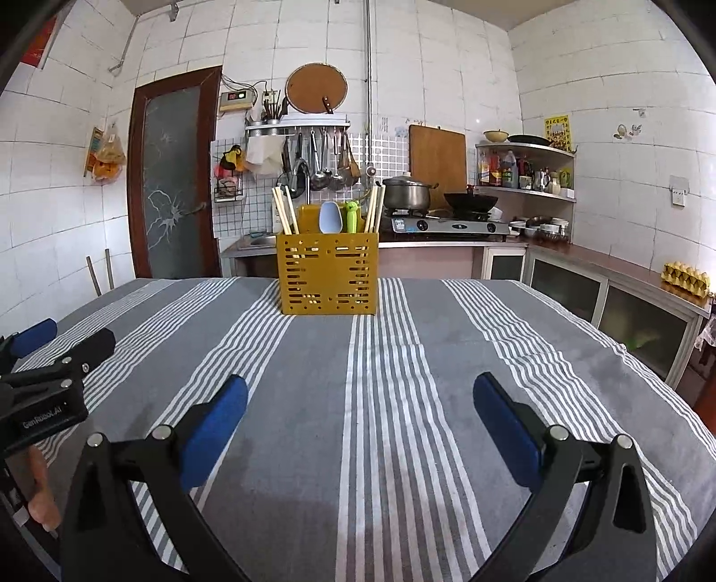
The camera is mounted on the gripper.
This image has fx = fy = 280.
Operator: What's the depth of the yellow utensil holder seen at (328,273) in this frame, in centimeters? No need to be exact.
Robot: 41cm
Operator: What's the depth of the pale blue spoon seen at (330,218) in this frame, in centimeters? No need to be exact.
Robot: 38cm
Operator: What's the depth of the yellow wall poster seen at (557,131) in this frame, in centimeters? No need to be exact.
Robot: 137cm
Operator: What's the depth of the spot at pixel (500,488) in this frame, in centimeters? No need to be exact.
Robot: 14cm
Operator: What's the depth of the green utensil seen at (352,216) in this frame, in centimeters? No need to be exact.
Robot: 44cm
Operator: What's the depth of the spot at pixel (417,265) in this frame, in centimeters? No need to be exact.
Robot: 126cm
